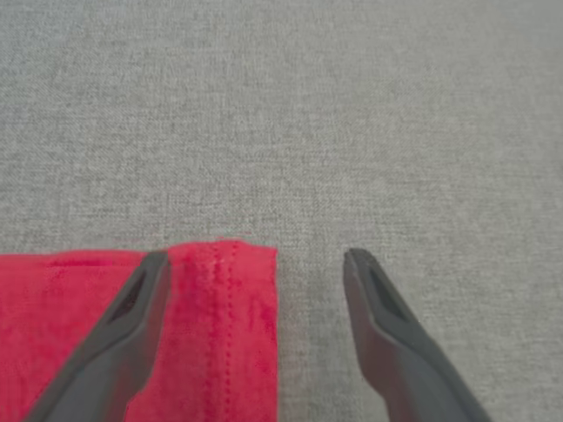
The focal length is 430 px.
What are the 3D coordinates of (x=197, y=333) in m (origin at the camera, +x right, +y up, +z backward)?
(-0.022, -0.032, -0.108)

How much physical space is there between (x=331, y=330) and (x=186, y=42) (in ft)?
0.38

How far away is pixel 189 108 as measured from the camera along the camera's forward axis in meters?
0.15

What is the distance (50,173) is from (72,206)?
15mm

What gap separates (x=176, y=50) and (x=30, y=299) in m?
0.10

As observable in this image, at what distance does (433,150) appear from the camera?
148 mm

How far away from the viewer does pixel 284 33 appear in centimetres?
16.8

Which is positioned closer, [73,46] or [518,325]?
[518,325]

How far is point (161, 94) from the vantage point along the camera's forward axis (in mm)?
148

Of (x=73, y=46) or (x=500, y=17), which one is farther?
(x=500, y=17)

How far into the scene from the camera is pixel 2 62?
0.491 ft

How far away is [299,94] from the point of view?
15.4cm

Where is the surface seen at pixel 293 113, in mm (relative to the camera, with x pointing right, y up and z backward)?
(4, 34, -150)

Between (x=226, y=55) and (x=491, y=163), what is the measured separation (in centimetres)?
10.0

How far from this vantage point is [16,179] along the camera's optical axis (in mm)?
128

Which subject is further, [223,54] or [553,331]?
[223,54]

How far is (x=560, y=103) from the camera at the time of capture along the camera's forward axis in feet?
0.54
